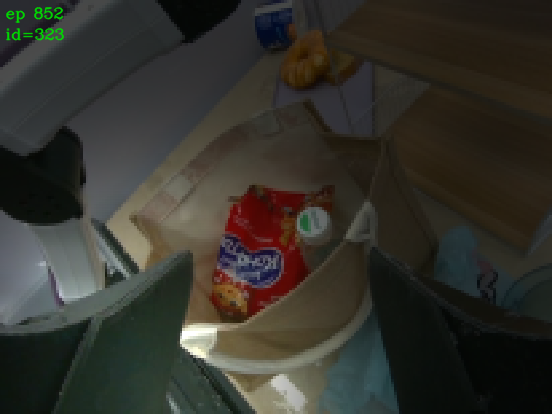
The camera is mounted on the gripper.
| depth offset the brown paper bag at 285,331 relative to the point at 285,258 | -5 inches |
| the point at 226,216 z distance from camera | 19 inches |
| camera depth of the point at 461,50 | 13 inches |
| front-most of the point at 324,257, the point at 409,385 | The point at 409,385 |
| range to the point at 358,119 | 26 inches |
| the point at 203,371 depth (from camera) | 21 inches |
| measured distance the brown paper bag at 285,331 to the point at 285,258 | 5 inches |
